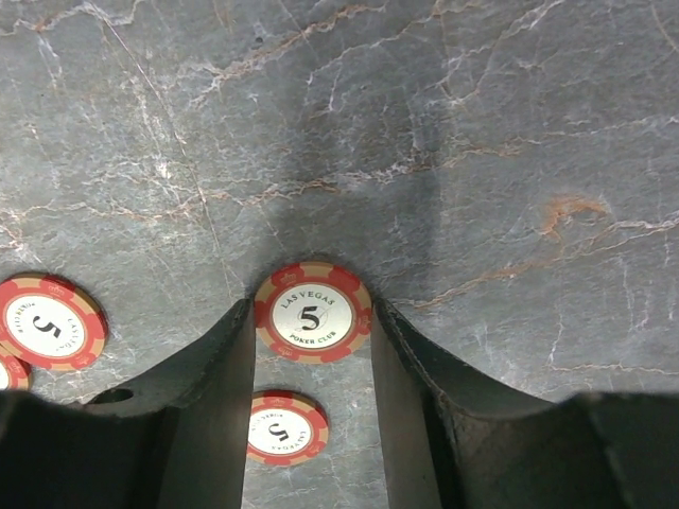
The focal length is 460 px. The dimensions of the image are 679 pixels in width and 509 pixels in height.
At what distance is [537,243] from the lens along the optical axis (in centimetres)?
14.2

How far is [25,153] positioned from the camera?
125mm

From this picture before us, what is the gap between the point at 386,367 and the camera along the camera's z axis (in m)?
0.107

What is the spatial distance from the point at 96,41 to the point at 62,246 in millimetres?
63

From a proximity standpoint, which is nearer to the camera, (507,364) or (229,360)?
(229,360)

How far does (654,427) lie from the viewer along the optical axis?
0.033 meters

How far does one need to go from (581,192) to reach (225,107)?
0.103 metres

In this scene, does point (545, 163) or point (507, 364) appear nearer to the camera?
point (545, 163)

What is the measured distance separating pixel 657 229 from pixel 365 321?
3.64 inches

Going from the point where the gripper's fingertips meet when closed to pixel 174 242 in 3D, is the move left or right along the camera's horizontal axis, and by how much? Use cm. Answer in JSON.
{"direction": "left", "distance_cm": 4.3}

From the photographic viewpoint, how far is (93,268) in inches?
5.63

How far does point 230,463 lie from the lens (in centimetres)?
9.3

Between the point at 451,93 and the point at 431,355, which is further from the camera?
the point at 451,93

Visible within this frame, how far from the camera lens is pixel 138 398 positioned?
2.75 inches

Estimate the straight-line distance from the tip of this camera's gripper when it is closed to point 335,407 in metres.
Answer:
0.049

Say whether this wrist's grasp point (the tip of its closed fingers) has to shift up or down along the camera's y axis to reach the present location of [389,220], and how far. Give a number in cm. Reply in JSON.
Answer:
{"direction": "up", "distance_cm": 2.8}

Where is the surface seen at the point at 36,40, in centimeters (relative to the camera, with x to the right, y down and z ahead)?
(-7.6, -5.4, 11.1)

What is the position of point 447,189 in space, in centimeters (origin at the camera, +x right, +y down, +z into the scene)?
(3.1, -1.9, 13.3)

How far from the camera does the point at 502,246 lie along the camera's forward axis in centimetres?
14.3

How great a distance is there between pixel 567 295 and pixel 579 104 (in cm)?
6.1

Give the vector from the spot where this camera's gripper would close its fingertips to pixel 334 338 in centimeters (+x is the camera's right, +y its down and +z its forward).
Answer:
(0.7, 1.1, 0.5)

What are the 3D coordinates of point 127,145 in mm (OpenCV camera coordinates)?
(-59, -30, 124)

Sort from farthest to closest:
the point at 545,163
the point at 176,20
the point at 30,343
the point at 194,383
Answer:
the point at 30,343
the point at 545,163
the point at 176,20
the point at 194,383

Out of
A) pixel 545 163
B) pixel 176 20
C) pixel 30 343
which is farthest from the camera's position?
pixel 30 343

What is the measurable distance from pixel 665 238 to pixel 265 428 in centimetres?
15.1

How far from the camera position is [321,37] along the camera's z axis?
11.3 cm

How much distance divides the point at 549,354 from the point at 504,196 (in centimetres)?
6.5
